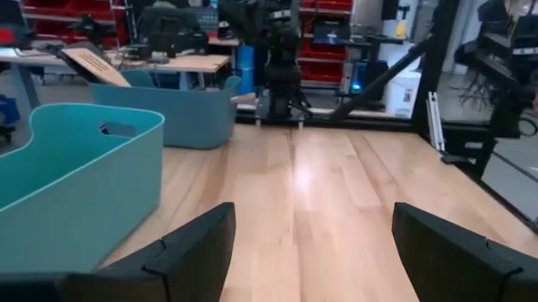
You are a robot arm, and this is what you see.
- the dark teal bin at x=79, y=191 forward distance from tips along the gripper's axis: 12.3 cm
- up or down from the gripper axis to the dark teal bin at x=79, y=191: Down
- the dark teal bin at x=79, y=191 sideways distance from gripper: Left: 18.3 cm
